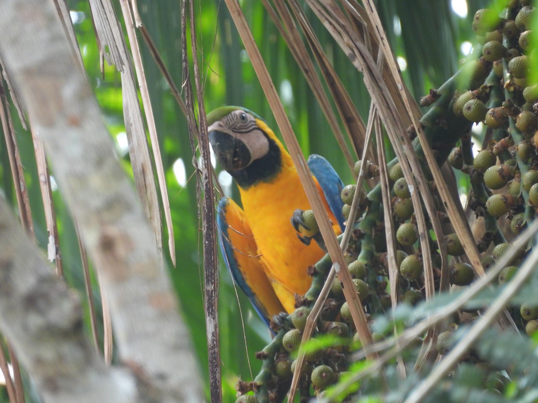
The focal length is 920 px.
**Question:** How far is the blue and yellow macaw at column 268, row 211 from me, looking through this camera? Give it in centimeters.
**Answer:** 127.5 centimeters or so.

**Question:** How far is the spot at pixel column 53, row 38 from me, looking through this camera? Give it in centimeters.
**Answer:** 60.1 centimeters or so.

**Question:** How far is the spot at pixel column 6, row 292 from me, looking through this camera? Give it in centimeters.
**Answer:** 58.0 centimeters or so.

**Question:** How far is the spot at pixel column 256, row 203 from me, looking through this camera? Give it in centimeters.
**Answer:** 129.0 centimeters or so.

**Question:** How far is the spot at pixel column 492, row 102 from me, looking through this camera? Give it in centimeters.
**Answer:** 77.6 centimeters or so.

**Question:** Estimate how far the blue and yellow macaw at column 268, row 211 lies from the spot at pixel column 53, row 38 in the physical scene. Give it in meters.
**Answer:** It comes to 0.699 meters.

